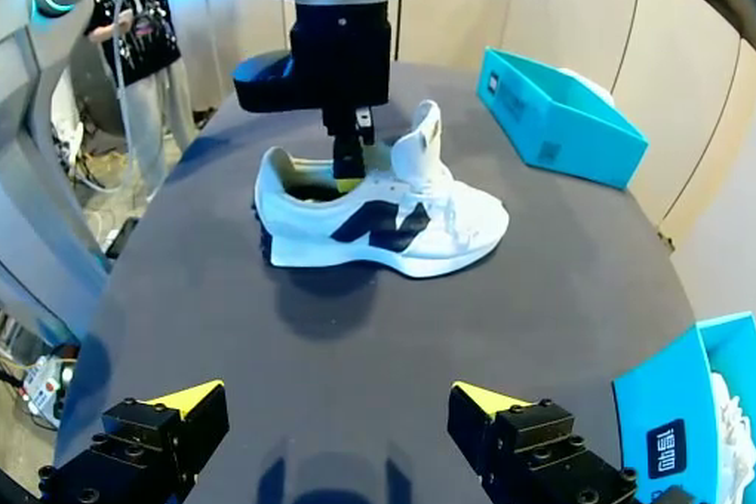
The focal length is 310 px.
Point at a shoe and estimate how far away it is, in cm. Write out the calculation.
Pixel: (409, 220)
Endpoints: (271, 238), (458, 180)
Apparent size = √((458 - 271)² + (238 - 180)²) = 196 px
Physical size ≈ 20.9 cm
Distance = focal length · physical size / apparent size = 310 · 20.9 / 196 = 33.1 cm
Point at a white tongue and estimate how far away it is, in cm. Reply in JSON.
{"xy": [415, 153], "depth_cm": 25.2}
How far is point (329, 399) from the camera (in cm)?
26.3
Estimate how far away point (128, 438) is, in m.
0.06
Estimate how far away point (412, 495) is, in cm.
20.9
